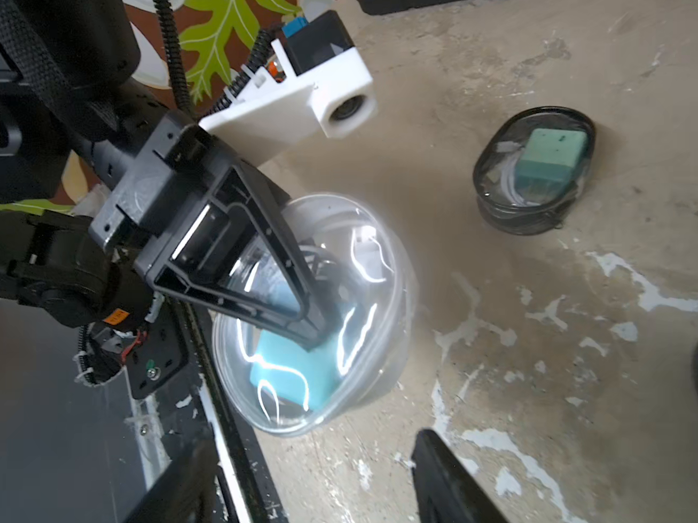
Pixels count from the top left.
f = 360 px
Prompt: Left/right offset of the mint plug at (534, 171) with respect to the end effector, in m? Round it.
Response: right by 0.18

Prompt: How far ahead along the tool axis is the teal plug at (302, 376) from the TCP, in m? Round it.
Response: 0.05

Prompt: Going 0.4m along the direction the fingers point: short of the mint plug at (534, 171) still? Write 1 for yes and 0 for no.
Response: 0

